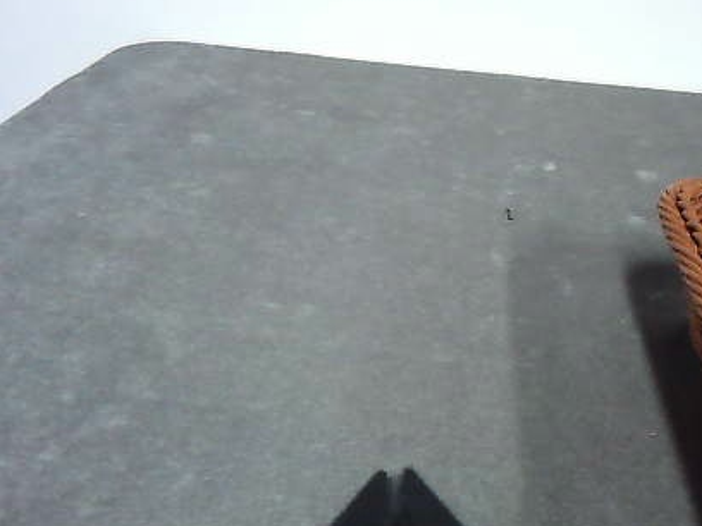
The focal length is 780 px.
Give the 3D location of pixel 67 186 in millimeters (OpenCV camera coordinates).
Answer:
(-169, -45, 483)

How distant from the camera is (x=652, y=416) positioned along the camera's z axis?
0.320 m

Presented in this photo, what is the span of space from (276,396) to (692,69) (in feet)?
1.824

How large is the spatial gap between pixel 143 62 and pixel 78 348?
0.427 meters

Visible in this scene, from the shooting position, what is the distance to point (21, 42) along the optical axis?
0.774 m

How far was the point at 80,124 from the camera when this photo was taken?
571mm

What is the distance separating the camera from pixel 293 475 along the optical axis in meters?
0.286

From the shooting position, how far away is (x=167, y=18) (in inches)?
29.25

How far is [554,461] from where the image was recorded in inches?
11.62

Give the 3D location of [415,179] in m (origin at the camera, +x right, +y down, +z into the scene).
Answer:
(0.043, -0.055, 0.517)

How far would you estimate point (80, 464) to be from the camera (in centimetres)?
28.7

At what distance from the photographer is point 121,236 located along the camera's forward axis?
1.420 ft

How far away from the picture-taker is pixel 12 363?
0.336m

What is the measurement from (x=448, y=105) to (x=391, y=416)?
39.1 centimetres

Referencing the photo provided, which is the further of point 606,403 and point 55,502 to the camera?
point 606,403

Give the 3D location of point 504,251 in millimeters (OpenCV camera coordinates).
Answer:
(87, -6, 436)

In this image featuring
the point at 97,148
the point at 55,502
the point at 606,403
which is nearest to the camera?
the point at 55,502

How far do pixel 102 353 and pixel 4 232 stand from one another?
128mm

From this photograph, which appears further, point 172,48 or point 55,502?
point 172,48

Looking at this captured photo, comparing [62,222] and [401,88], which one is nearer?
[62,222]

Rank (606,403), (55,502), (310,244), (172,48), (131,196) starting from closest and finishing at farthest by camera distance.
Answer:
(55,502)
(606,403)
(310,244)
(131,196)
(172,48)

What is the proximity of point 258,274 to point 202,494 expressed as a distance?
5.91 inches

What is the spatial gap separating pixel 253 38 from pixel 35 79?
0.732 feet
